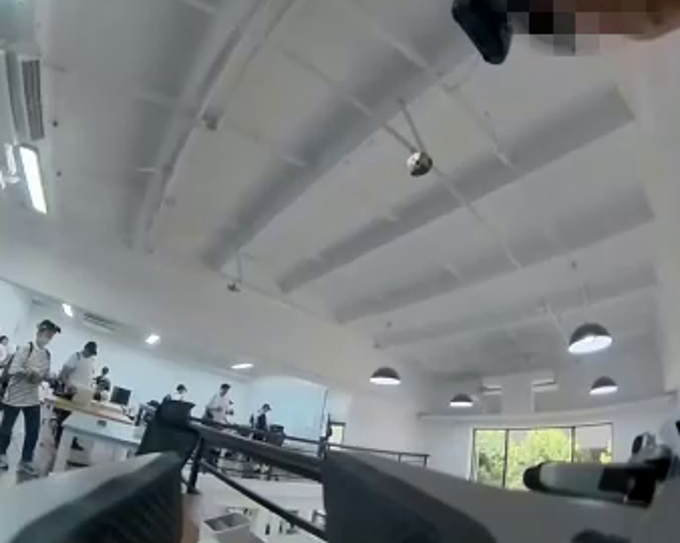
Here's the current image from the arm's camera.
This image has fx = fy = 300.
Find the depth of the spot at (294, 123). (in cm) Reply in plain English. The spot at (294, 123) appears at a camera distance of 265.7 cm.
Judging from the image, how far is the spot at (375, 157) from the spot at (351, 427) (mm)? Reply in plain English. Measured in 3D, the distance from the spot at (375, 157) to the spot at (351, 427) is 4601 mm.
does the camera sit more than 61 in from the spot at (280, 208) yes
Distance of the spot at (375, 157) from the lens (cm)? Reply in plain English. The distance between the lens and the spot at (375, 157) is 307.8 cm.
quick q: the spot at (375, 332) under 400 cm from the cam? no
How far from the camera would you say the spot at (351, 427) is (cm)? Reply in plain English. The distance between the lens and the spot at (351, 427) is 531.6 cm.
